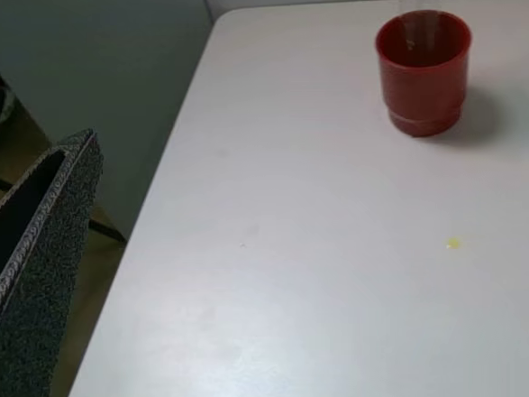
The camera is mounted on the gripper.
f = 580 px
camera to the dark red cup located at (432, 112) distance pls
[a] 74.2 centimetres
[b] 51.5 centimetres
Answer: b
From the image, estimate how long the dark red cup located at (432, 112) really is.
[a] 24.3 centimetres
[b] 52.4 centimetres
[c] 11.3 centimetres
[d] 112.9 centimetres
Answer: c
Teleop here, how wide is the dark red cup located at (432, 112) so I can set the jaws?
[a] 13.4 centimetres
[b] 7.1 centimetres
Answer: b
